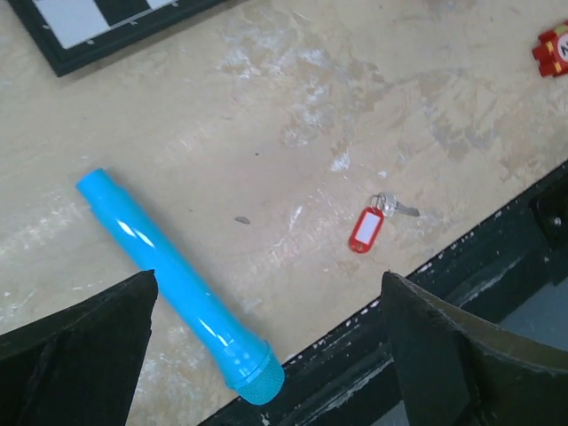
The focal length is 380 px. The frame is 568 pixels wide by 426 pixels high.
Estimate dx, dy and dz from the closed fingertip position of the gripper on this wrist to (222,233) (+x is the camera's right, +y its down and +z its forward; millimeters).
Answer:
(-49, -7, 195)

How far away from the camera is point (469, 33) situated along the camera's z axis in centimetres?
41.0

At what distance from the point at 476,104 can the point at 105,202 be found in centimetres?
38.7

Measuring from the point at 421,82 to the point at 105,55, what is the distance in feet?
0.980

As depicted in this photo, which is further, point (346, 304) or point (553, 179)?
point (553, 179)

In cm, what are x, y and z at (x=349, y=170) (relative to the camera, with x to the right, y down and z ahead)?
(6.4, -4.1, 37.7)

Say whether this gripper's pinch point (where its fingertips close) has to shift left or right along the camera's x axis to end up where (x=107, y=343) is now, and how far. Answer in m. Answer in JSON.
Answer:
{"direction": "left", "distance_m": 0.043}

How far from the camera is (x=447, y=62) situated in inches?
15.88

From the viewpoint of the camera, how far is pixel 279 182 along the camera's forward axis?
1.168ft

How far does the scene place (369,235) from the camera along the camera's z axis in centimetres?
37.8

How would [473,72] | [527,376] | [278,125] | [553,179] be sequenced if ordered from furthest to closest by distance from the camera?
1. [553,179]
2. [473,72]
3. [278,125]
4. [527,376]

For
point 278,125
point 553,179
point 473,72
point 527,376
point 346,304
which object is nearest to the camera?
point 527,376

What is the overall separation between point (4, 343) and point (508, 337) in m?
0.110

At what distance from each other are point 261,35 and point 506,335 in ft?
1.070

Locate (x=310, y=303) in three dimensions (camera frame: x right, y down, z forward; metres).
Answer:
(0.026, 0.088, 0.372)

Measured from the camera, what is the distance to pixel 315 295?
374mm

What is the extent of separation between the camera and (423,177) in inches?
15.84

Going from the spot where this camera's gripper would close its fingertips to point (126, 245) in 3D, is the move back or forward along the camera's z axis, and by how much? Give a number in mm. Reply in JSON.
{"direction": "forward", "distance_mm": 146}

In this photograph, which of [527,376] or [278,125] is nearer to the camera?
[527,376]

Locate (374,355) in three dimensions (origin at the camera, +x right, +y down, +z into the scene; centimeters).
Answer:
(9.3, 14.7, 39.1)

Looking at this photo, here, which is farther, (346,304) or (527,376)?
(346,304)

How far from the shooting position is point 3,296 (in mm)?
297

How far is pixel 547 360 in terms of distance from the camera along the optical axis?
68 mm

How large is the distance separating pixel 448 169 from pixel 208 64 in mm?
270

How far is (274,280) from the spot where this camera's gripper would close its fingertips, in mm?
216

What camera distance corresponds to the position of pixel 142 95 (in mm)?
318

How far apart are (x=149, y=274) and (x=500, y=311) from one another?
42.8 cm
